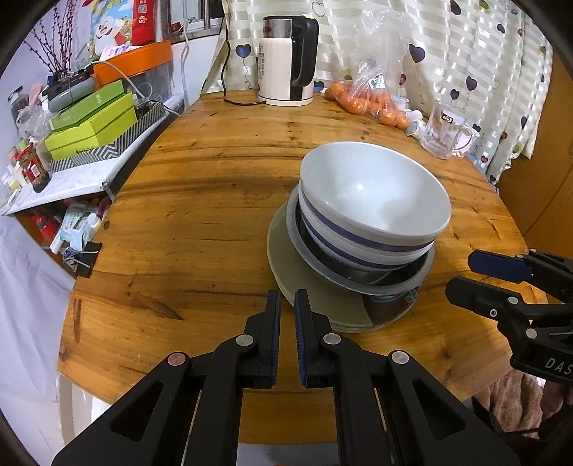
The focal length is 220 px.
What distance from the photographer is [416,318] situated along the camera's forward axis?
17.8 cm

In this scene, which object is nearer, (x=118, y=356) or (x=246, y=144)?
(x=118, y=356)

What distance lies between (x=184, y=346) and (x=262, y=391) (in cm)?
7.5

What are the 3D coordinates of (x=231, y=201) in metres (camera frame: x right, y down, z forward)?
(-0.065, -0.046, 0.257)

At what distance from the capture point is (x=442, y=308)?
7.20 inches

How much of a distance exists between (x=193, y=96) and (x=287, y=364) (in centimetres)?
80.1

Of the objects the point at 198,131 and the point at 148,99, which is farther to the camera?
the point at 148,99

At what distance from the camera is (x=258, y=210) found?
0.822ft

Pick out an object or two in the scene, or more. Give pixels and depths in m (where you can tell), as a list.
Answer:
- white electric kettle [287, 61]: 0.367 m
- glass mug [448, 133]
- round wooden table [197, 215]: 0.243 m
- metal bowl [312, 251]: 0.147 m

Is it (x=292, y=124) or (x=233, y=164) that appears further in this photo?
(x=292, y=124)

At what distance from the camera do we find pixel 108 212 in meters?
0.244

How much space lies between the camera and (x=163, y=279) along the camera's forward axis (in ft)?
0.635

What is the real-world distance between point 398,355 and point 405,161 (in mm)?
159

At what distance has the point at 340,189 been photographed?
0.170 meters

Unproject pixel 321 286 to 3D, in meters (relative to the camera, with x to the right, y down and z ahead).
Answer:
(0.028, 0.035, 0.163)

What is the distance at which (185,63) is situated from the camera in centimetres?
49.3

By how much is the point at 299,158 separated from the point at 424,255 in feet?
0.768

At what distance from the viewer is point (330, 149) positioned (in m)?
0.163
